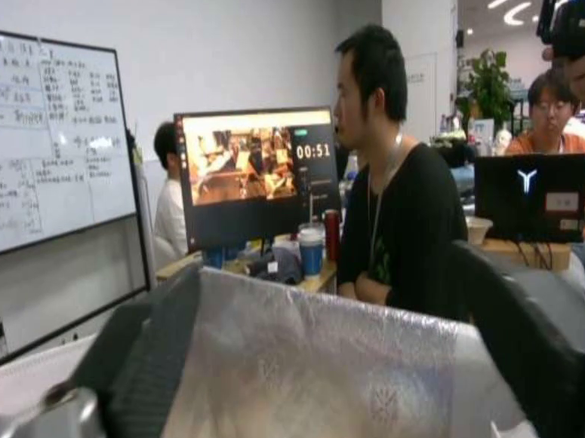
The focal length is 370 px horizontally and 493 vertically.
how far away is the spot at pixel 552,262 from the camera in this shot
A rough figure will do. roughly 122 cm
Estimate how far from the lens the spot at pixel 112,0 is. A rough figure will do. roughly 257 cm
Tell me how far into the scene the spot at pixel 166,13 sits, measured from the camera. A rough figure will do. roughly 297 cm
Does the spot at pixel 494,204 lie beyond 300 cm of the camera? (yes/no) no
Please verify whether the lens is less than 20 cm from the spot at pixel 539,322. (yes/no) yes
